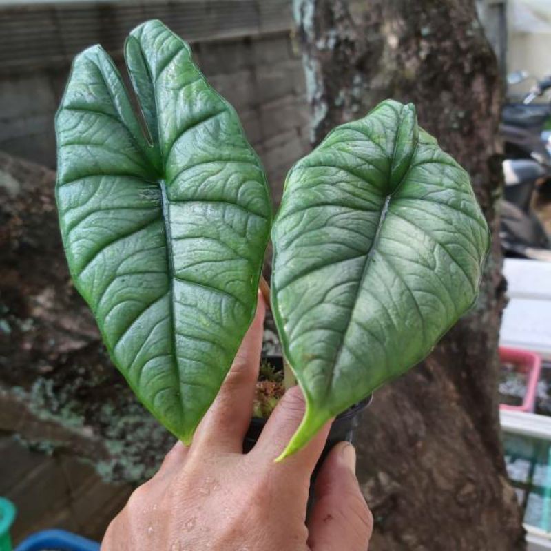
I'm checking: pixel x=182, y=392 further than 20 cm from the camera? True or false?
true
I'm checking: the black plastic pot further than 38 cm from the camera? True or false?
true
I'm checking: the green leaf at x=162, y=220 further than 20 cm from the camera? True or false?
true
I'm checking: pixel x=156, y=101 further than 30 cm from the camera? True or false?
true
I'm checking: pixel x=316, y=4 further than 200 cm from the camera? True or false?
false
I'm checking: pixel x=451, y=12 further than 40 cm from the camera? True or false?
true
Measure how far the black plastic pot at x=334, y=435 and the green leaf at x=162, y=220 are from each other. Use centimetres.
17.1 cm
